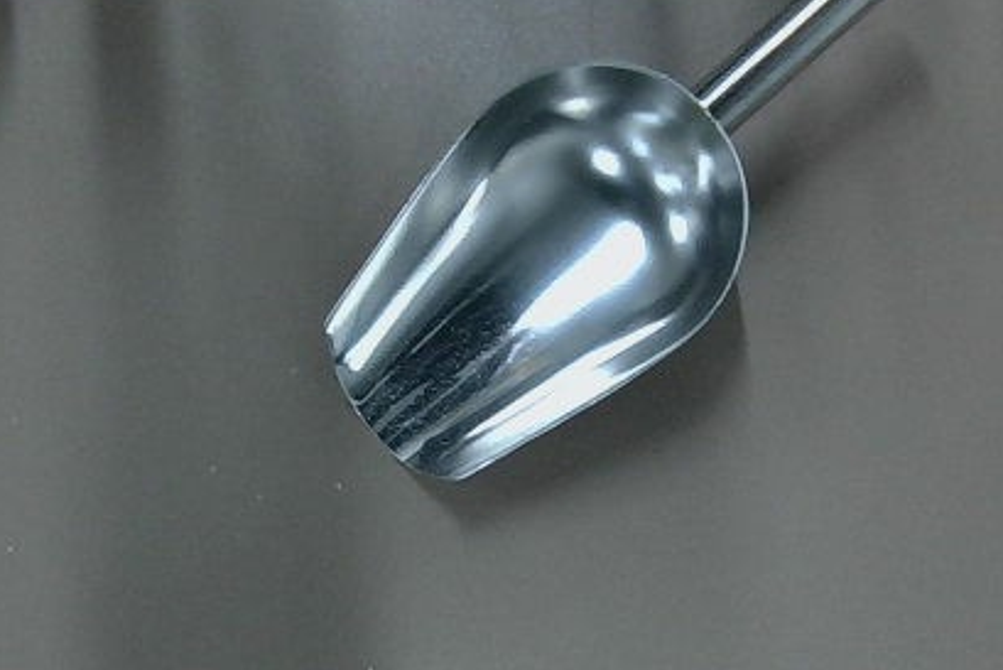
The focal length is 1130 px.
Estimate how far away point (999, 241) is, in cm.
38.2
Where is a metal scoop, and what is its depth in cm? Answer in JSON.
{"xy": [545, 317], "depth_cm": 35.7}
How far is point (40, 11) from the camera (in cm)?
40.5
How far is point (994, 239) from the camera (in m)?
0.382
